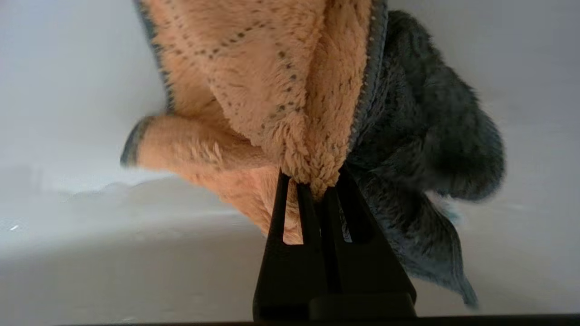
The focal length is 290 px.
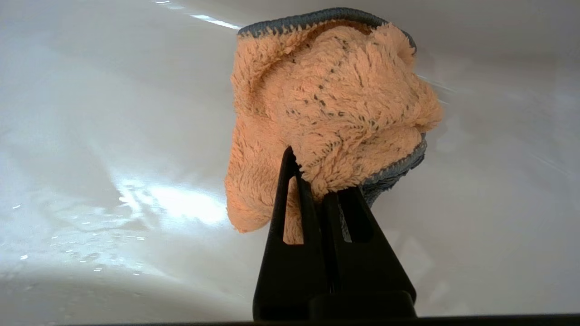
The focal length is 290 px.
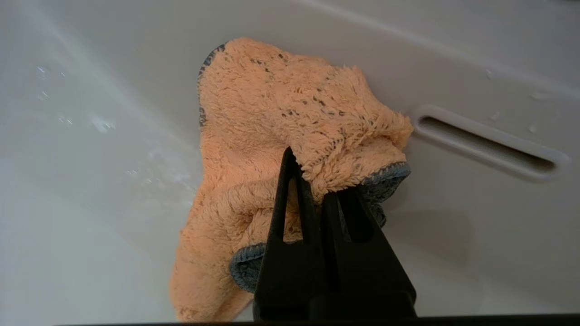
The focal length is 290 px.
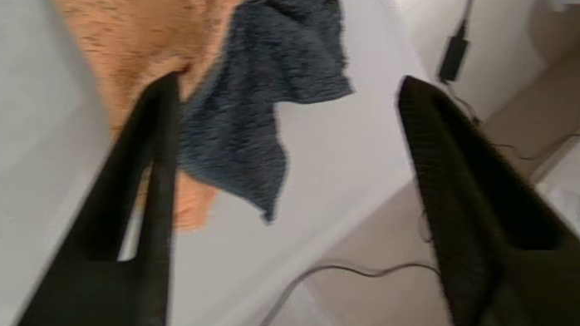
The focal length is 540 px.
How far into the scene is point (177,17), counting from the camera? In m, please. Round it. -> About 0.20 meters.
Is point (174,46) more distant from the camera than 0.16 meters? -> Yes.
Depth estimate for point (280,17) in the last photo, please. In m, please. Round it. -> About 0.22 meters.
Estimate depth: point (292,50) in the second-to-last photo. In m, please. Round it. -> About 0.12 meters.
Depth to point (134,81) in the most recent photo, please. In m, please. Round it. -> About 0.22 meters.
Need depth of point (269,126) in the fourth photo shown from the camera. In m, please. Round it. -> About 0.24 meters.
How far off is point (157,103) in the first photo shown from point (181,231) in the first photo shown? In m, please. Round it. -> About 0.09 meters.
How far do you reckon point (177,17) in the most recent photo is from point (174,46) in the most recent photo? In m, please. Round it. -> About 0.01 meters.
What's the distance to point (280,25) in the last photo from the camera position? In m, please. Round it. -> About 0.22 meters.
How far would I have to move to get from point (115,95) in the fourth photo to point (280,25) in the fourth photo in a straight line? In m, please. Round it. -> About 0.07 meters.
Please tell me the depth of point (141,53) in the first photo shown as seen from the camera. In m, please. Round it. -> About 0.13 meters.
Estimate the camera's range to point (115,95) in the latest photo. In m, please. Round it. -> About 0.22 meters.
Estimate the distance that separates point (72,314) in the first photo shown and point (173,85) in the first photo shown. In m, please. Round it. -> About 0.17 meters.
